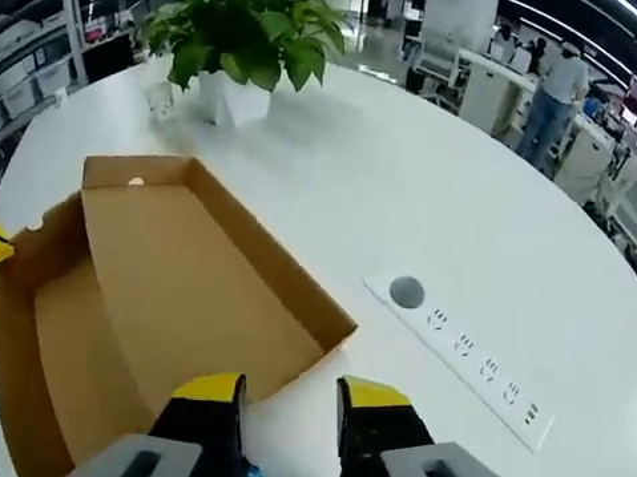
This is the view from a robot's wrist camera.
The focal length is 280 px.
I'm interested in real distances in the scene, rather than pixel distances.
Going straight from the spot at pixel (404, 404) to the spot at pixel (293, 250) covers 25 centimeters.
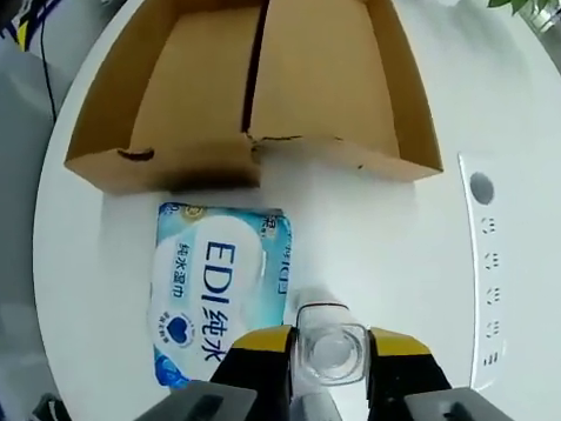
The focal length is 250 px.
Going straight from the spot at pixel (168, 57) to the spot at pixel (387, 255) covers 35 centimeters.
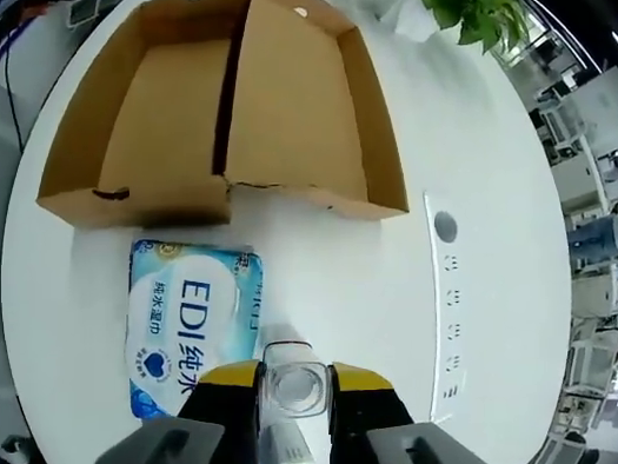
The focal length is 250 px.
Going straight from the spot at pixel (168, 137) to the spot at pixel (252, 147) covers 13 centimeters.
